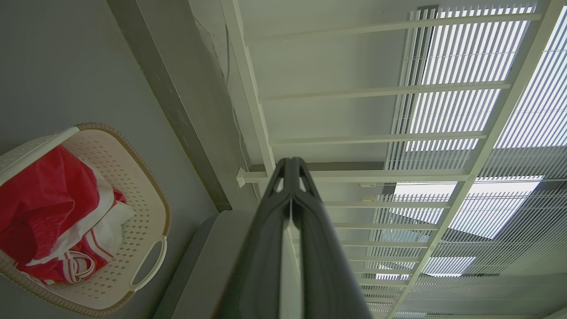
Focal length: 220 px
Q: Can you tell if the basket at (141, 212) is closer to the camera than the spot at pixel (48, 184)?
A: No
